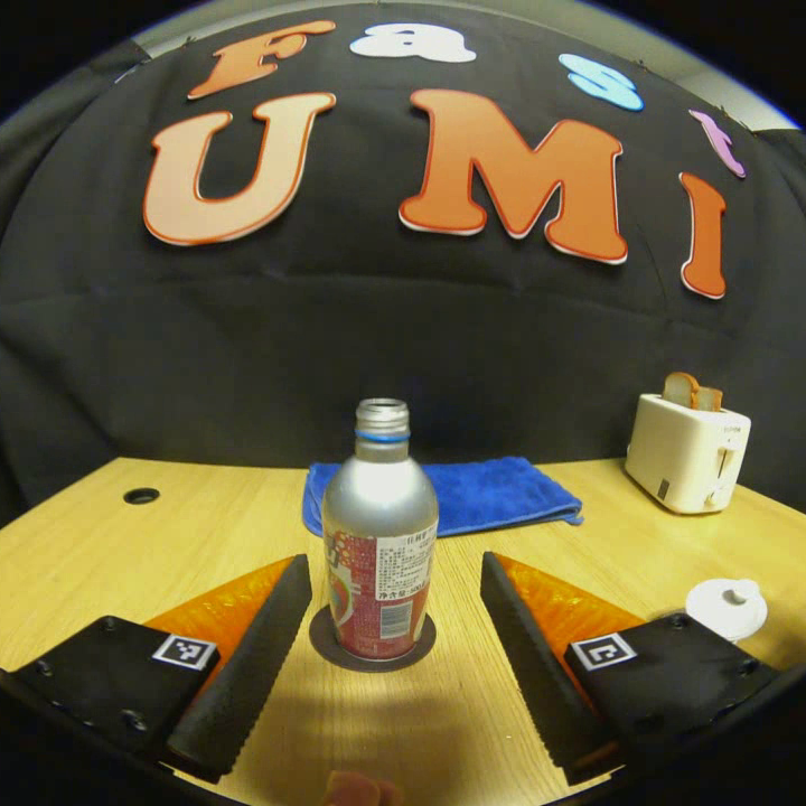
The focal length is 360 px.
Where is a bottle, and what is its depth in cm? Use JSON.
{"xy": [377, 505], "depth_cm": 14.9}
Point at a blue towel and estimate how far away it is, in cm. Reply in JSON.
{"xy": [497, 494], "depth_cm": 43.8}
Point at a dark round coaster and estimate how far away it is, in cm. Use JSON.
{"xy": [322, 625], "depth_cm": 21.4}
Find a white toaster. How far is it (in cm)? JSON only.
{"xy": [686, 443], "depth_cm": 37.1}
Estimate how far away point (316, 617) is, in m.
0.22
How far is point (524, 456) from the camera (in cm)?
54.8
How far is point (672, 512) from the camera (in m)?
0.39
